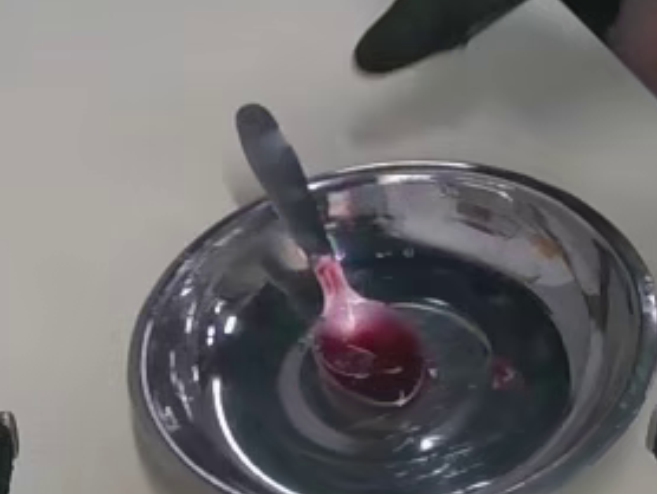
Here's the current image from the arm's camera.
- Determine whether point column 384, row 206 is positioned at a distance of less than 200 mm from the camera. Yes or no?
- no
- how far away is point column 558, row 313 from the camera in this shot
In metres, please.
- 0.271 m
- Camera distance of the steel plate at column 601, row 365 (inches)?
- 9.9 in
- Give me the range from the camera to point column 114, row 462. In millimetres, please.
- 265 mm
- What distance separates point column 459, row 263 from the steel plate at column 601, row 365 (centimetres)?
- 5.8 cm
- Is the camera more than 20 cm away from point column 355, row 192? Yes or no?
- yes
